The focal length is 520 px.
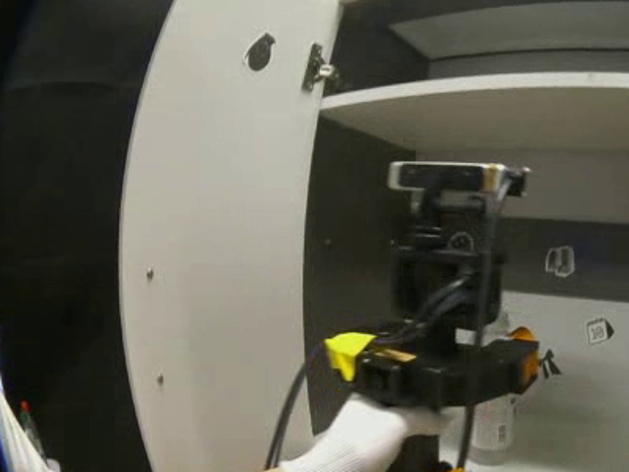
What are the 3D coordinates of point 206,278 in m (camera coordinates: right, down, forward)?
(-0.028, 0.010, 0.120)

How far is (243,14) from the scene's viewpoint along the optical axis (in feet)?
0.389

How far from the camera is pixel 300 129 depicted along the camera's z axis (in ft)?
0.453

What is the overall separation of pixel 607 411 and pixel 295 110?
14.3 centimetres

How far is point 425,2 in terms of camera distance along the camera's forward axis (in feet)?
0.423

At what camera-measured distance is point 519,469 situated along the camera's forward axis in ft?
0.372

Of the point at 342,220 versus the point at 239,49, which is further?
the point at 342,220

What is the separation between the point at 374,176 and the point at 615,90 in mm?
95

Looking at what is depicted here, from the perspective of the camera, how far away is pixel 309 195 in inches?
5.67

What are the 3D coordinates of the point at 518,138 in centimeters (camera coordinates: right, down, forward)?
(5.7, -3.3, 13.3)

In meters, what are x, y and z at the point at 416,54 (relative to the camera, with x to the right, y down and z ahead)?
(0.031, -0.076, 0.171)

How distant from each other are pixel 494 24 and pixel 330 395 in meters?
0.140

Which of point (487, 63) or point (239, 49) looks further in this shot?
point (487, 63)

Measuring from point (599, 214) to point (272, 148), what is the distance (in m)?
0.101

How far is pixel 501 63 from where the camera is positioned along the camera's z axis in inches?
6.29

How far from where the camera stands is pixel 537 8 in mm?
116

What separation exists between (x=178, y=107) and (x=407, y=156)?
0.094 meters

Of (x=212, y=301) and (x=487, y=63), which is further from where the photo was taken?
(x=487, y=63)

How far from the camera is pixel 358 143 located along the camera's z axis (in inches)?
6.16

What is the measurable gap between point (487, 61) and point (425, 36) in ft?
0.089

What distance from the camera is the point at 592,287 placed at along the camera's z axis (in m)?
0.133
